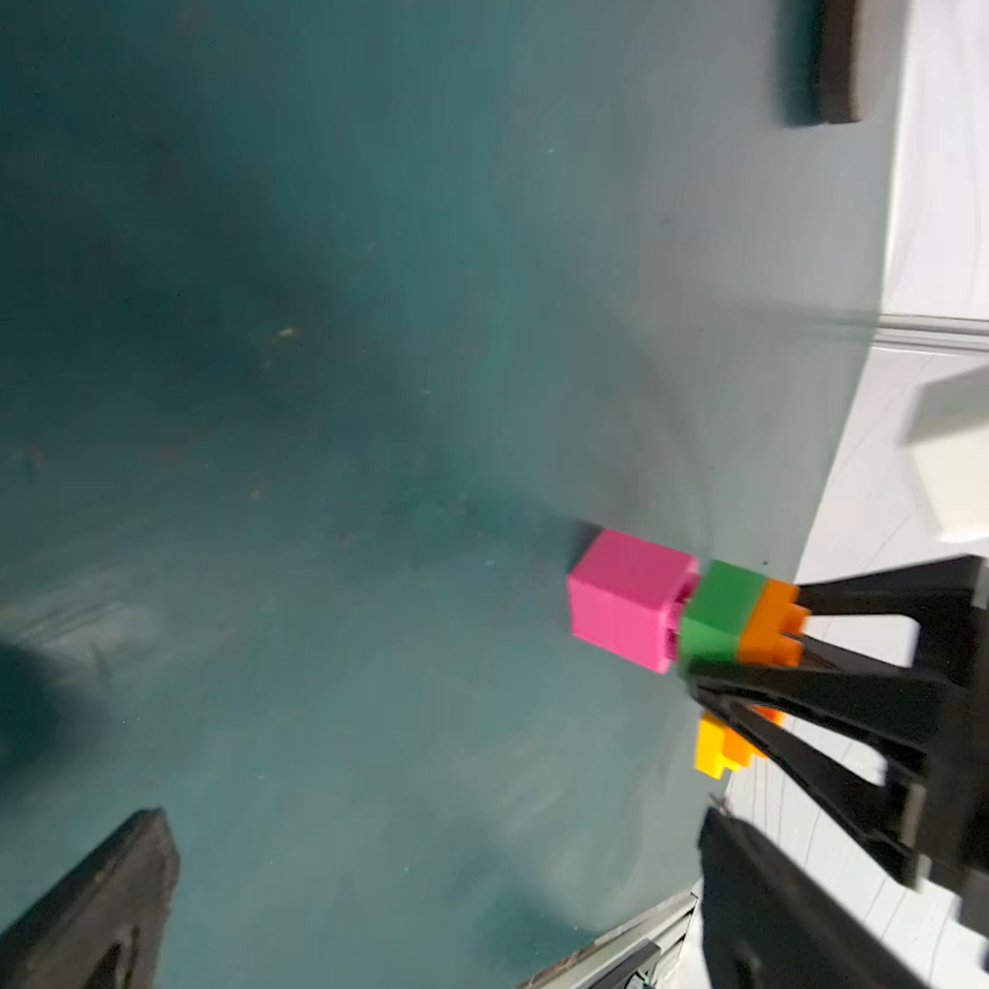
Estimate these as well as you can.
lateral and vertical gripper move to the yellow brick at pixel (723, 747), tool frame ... right by 11cm, down by 9cm
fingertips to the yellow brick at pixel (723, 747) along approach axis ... 10cm
